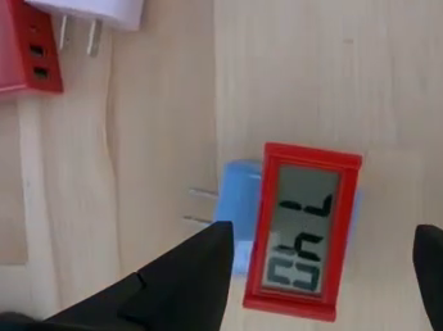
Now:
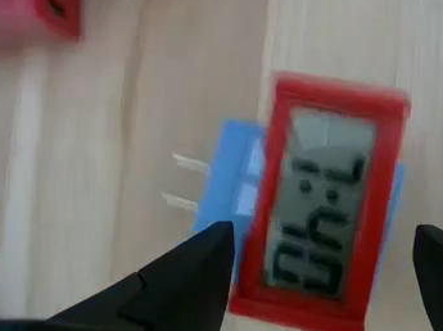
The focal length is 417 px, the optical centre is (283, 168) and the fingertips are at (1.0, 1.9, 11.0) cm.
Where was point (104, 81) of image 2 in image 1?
[89, 121]
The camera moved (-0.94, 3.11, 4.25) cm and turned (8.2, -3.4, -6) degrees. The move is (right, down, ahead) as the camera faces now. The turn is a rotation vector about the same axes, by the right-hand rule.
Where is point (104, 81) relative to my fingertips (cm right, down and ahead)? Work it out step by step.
Match in image 1: (89, 121)
Lens distortion: small
Without the rotation = (89, 121) rotated by (-8.2, 3.4, 6) degrees = (123, 163)
Disparity in y = 163 - 81 = 82 px
Pixels from centre = 163 - 168 = -5 px
Depth = (focal length × move down - pixels from centre × move ahead) / disparity = (417 × 3.11 - (-5) × 4.25) / 82 = (1296.87 - (-21.25)) / 82 = 1318.12 / 82 = 16.1 cm
Right of the camera = (x - centre x) × depth / focal length = (104 - 283) × 16.1 / 417 = -6.9 cm
Down from the camera = (y - centre y) × depth / focal length = (81 - 168) × 16.1 / 417 = -3.4 cm
From the fingertips = (right, down, depth) - fingertips = (-6.9, -3.4, 16.1) - (1.0, 1.9, 11.0) = (-7.9, -5.3, 5.1) cm
Is that point where the fingertips would close? no
